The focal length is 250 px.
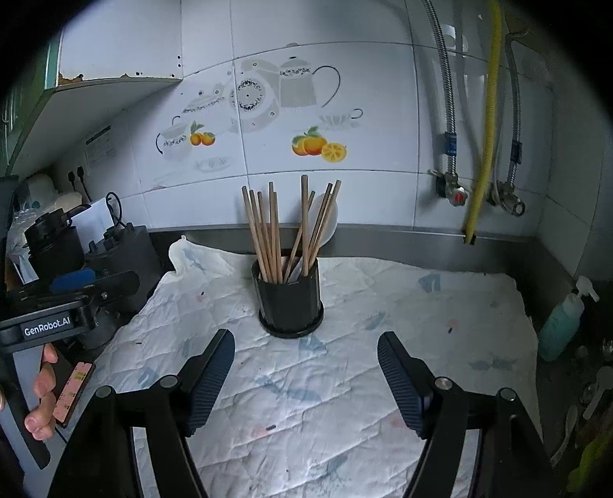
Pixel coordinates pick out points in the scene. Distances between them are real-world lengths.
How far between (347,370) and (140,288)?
0.472 metres

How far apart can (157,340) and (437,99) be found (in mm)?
671

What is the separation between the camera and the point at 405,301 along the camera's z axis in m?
0.423

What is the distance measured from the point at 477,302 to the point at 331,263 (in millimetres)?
309

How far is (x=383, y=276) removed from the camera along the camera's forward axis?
45.6 cm

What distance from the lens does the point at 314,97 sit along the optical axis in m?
0.373

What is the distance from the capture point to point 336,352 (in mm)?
343

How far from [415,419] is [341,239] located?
0.417 m

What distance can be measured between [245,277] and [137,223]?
0.399 meters

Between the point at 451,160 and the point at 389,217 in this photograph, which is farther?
the point at 389,217

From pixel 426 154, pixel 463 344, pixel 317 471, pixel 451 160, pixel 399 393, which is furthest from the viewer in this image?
pixel 426 154

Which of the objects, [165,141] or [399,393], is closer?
[399,393]

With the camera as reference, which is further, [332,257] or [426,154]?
[332,257]

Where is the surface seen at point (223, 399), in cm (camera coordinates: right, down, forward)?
(-11.6, 20.8, 27.7)

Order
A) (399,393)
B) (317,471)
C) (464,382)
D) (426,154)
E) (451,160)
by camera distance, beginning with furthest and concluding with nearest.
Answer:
(426,154), (451,160), (464,382), (317,471), (399,393)

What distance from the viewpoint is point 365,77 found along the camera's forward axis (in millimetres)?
337

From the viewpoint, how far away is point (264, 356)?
0.347m

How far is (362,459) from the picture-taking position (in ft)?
0.634

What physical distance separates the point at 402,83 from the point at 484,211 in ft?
0.956

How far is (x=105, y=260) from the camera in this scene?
38.5 centimetres

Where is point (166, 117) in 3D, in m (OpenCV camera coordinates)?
(-0.315, -0.306, 0.428)

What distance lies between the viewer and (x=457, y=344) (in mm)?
317

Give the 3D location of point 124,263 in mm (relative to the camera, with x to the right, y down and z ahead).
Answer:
(-392, 23, 417)
